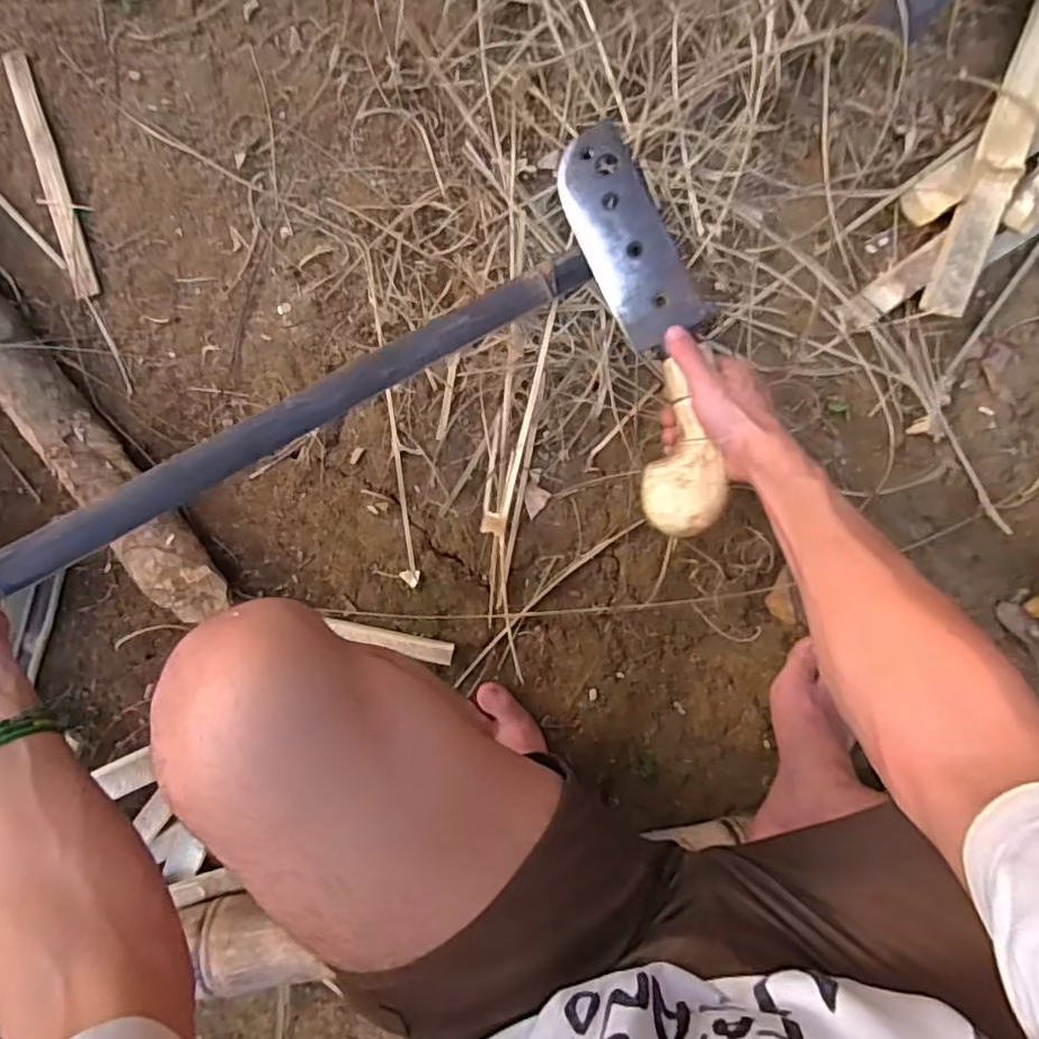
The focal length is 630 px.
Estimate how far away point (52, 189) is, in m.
0.63
